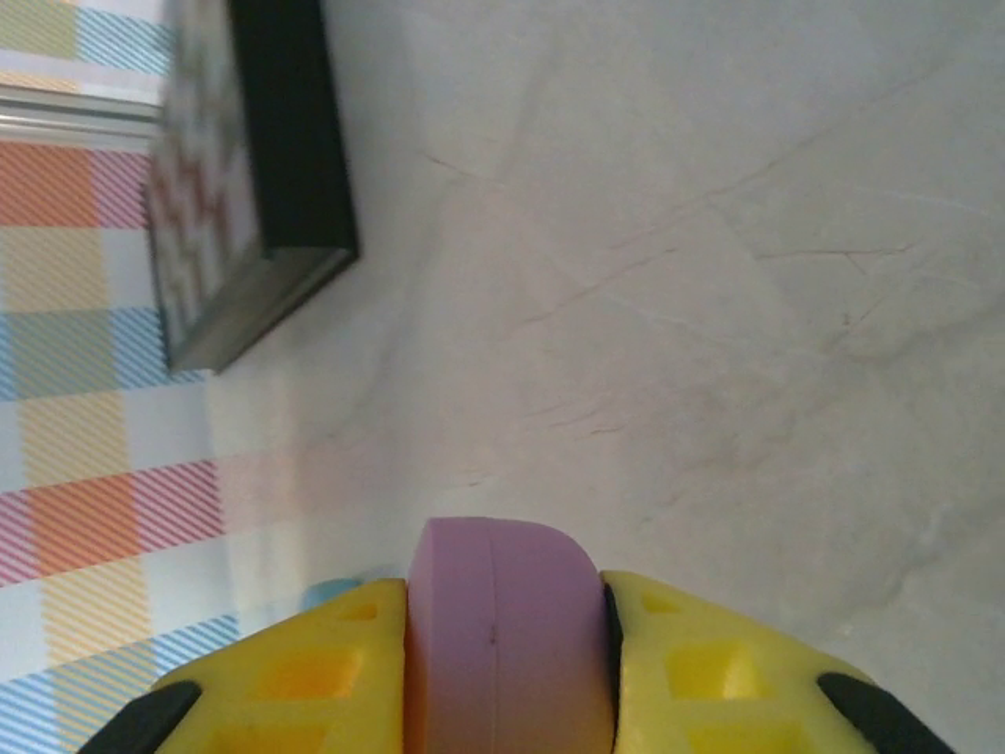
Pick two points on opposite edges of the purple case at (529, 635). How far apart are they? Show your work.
True size ≈ 2.4 cm
Edge pixels: (405, 635), (606, 635)
Apparent size = 606 − 405 = 201 px
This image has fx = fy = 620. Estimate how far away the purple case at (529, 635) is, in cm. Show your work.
Distance = focal length × true size ÷ apparent size = 620 × 2.4 ÷ 201 = 7.4 cm
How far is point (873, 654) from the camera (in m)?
0.112
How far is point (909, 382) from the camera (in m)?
0.103
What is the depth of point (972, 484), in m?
0.097
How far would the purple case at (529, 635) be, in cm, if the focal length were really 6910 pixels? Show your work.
Distance = focal length × true size ÷ apparent size = 6910 × 2.4 ÷ 201 = 82.5 cm
